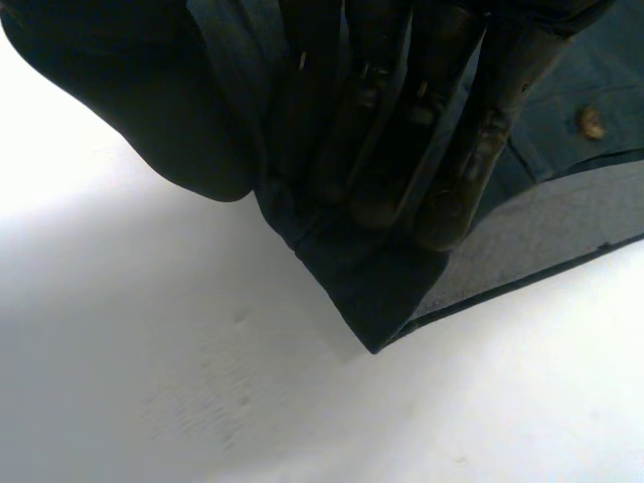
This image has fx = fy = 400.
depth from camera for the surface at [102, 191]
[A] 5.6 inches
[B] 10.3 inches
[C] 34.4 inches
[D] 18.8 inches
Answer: B
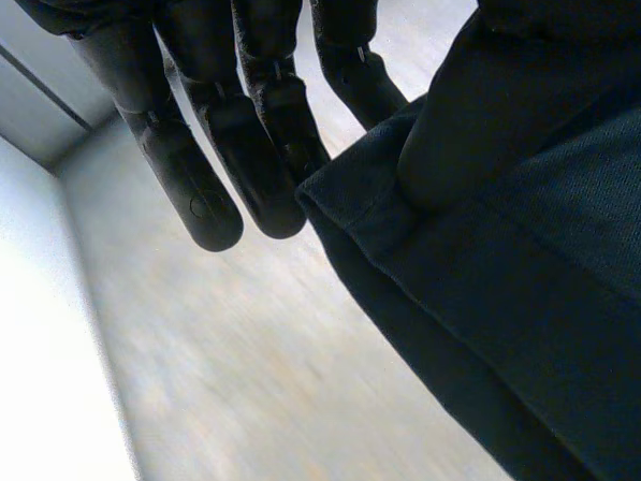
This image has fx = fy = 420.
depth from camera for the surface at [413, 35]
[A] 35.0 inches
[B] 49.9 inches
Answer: A
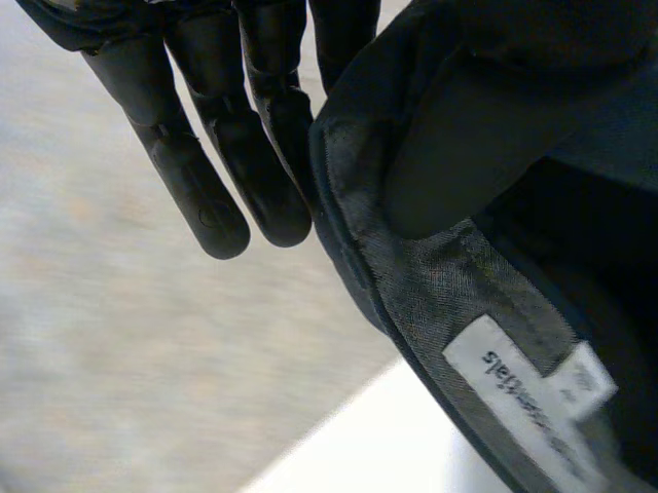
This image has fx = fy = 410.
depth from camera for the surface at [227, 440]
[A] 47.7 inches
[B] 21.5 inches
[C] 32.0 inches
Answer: B
